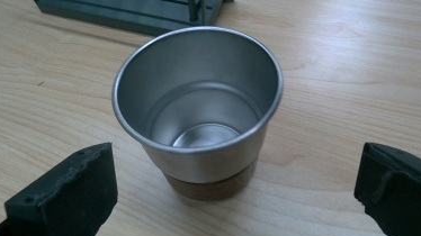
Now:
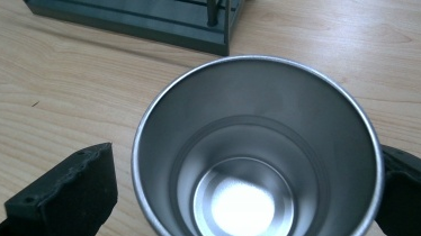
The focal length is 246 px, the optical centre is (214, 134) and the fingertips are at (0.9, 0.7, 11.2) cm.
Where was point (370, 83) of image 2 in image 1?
[324, 69]
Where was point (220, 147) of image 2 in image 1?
[191, 113]
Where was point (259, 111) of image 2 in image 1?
[218, 76]
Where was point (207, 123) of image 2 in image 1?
[178, 85]
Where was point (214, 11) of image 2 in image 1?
[194, 9]
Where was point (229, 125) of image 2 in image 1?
[196, 90]
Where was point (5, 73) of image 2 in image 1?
[15, 59]
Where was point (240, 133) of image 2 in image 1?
[206, 98]
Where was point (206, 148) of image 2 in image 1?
[180, 111]
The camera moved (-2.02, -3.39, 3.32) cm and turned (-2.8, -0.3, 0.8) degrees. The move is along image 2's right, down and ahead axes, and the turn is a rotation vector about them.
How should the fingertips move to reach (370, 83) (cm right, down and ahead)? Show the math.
Match in image 1: (324, 69)
Lens distortion: small
Corrected for the turn = (324, 69) rotated by (2.8, 0.3, -0.8) degrees = (326, 54)
Disparity in x = 326 - 370 = -44 px
Pixels from centre = 326 - 214 = 112 px
Depth = (focal length * move right - pixels from centre * move ahead) / disparity = (246 * (-2.02) - 112 * 3.32) / (-44) = (-496.92 - 371.84) / (-44) = -868.76 / (-44) = 19.7 cm
Right of the camera ~ 12.6 cm
Down from the camera ~ -4.2 cm
Offset = (right, down, depth) - fingertips = (12.6, -4.2, 19.7) - (0.9, 0.7, 11.2) = (11.7, -4.9, 8.5) cm
Between the fingers? no
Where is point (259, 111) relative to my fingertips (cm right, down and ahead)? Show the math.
Match in image 1: (218, 76)
Lens distortion: small
Corrected for the turn = (218, 76) rotated by (2.8, 0.3, -0.8) degrees = (218, 63)
Disparity in y = 63 - 111 = -48 px
Pixels from centre = 63 - 134 = -71 px
Depth = (focal length * move down - pixels from centre * move ahead) / disparity = (246 * (-3.39) - (-71) * 3.32) / (-48) = (-833.94 - (-235.72)) / (-48) = -598.22 / (-48) = 12.5 cm
Right of the camera = (x - centre x) * depth / focal length = (259 - 214) * 12.5 / 246 = 2.3 cm
Down from the camera = (y - centre y) * depth / focal length = (111 - 134) * 12.5 / 246 = -1.2 cm
Offset = (right, down, depth) - fingertips = (2.3, -1.2, 12.5) - (0.9, 0.7, 11.2) = (1.4, -1.9, 1.3) cm
Between the fingers? no
